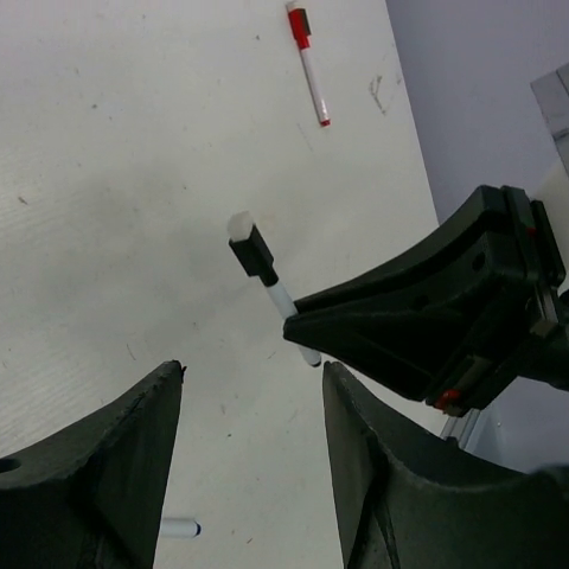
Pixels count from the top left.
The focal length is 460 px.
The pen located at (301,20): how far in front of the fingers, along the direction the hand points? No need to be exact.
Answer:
38 centimetres
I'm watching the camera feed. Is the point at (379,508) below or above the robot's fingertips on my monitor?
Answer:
below
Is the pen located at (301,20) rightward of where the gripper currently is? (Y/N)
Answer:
Y
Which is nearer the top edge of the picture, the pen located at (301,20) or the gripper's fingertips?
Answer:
the pen located at (301,20)
